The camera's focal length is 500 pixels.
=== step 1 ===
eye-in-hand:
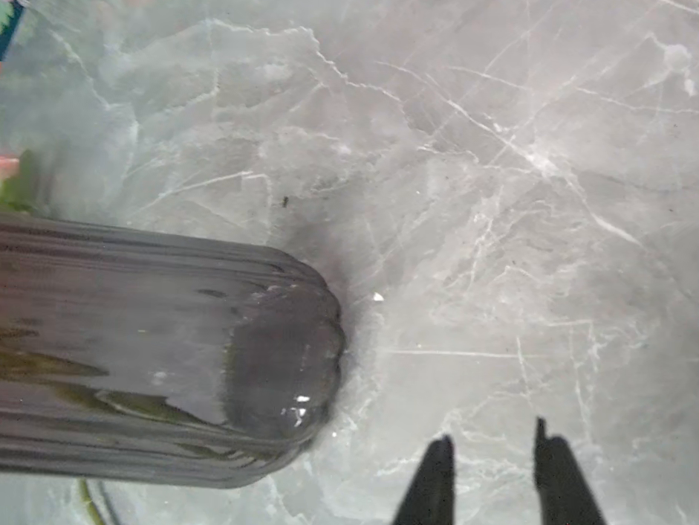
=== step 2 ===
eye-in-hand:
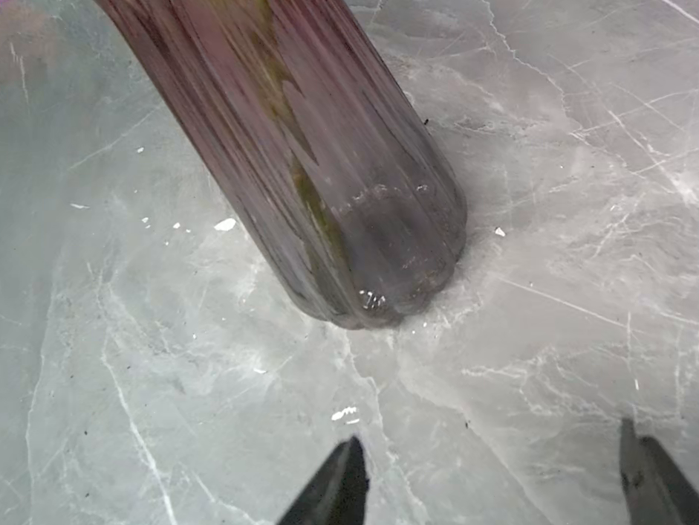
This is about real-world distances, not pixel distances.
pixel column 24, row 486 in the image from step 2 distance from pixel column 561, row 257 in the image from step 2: 28.3 cm
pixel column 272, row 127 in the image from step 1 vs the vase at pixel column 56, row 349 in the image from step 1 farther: Pixel column 272, row 127 in the image from step 1
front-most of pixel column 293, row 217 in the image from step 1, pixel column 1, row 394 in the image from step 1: Pixel column 1, row 394 in the image from step 1
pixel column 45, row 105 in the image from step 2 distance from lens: 50.4 cm
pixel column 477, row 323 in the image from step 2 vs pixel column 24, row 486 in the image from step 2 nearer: Pixel column 477, row 323 in the image from step 2
